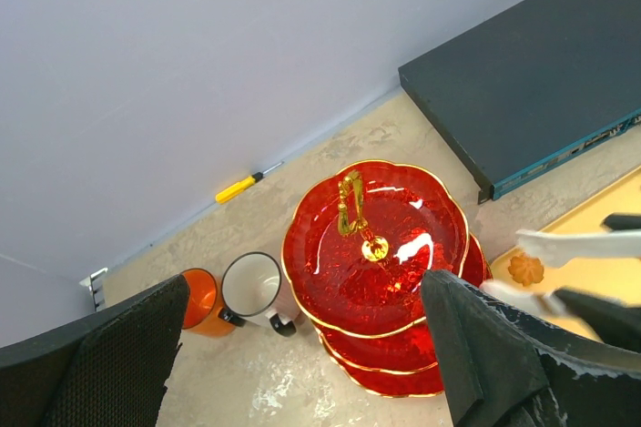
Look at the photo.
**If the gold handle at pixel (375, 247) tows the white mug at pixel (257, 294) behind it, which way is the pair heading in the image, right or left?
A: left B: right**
B

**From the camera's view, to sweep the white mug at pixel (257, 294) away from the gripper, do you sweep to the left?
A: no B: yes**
B

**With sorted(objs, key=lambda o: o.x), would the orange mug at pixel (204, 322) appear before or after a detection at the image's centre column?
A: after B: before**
B

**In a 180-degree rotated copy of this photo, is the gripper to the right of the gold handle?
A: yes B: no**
A

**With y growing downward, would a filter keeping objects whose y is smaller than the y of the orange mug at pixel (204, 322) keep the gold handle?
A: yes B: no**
A

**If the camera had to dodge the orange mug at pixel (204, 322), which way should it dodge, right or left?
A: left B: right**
B

